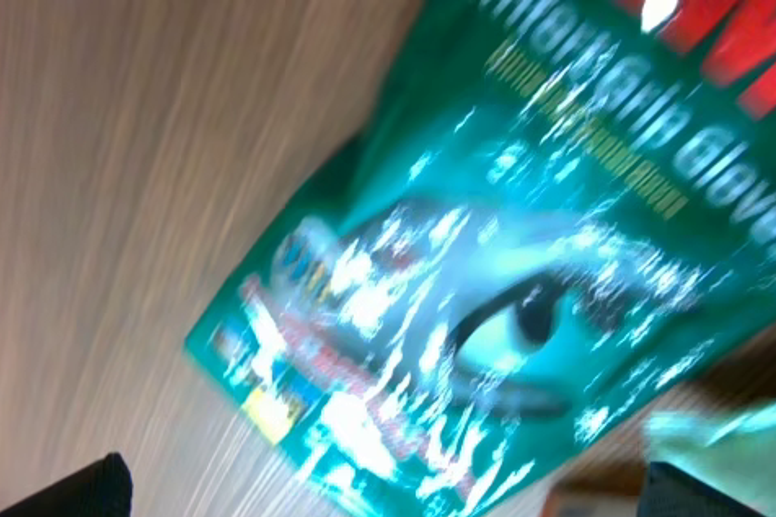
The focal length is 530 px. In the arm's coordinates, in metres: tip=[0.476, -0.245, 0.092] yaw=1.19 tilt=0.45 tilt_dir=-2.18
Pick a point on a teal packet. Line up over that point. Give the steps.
Teal packet: at (620, 176)
Going straight down, the gripper lands at: (497, 326)
Error right in the picture ≈ 0.029 m
Error up in the picture ≈ 0.047 m
Picture right, in the arm's axes = (cos(yaw), sin(yaw)) = (cos(1.19), sin(1.19)) = (0.372, 0.928)
Picture up, in the arm's axes = (-sin(yaw), cos(yaw)) = (-0.928, 0.372)
Move = error right × picture right + error up × picture up = 0.029 × (0.372, 0.928) + 0.047 × (-0.928, 0.372) = (-0.033, 0.044) m
Target = tip + move = (0.476, -0.245) + (-0.033, 0.044) = (0.443, -0.201) m
Length of the move = √((-0.033)² + 0.044²) = 0.055 m
Already lined up (within 0.02 m)? 0.055 ≥ 0.02, so no
